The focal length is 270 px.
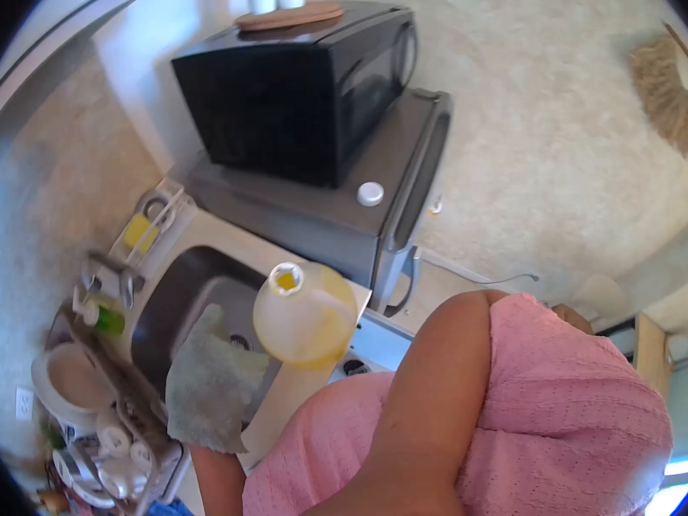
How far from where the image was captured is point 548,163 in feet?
2.172

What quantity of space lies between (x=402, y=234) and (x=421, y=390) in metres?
0.307

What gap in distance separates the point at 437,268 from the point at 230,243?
121.0 centimetres

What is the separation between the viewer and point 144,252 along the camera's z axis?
498 millimetres

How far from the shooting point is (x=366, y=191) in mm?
421

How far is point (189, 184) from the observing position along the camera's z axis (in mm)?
534

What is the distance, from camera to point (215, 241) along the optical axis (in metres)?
0.572

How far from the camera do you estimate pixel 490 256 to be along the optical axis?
4.047 ft

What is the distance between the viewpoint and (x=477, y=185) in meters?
0.948

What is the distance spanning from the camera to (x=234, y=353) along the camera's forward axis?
0.321m

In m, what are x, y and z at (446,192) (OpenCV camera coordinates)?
(0.442, -0.287, 1.067)

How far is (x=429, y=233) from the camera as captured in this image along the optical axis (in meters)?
1.381

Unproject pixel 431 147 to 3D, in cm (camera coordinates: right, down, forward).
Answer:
(19.0, -24.3, 52.2)

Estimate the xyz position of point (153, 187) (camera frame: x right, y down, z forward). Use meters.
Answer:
(-0.503, -0.183, 0.543)
